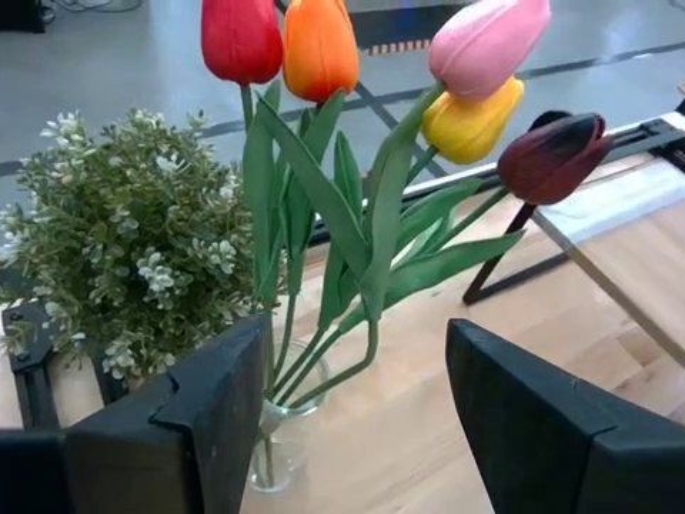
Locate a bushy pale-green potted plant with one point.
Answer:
(133, 271)

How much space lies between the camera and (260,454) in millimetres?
321

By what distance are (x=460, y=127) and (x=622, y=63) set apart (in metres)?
3.72

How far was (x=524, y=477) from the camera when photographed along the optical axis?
7.6 centimetres

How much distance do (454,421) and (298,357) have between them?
209 mm

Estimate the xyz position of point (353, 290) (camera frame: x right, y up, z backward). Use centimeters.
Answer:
(0.5, -1.7, -23.3)

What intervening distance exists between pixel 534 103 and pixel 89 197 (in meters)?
2.77

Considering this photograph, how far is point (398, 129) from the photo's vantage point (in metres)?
0.19

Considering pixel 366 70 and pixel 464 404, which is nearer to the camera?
pixel 464 404

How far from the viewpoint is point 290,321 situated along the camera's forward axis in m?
0.26

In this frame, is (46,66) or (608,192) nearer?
(608,192)

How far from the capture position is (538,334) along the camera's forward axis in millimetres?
495

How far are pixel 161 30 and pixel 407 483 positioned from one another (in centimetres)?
262.4

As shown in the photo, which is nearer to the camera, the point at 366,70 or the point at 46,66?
the point at 46,66

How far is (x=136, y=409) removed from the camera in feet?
0.20

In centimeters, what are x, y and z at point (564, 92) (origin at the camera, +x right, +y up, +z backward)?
(129.4, 96.3, -275.4)

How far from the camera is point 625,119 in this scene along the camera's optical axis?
2.69 meters

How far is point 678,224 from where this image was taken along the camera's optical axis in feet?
1.35
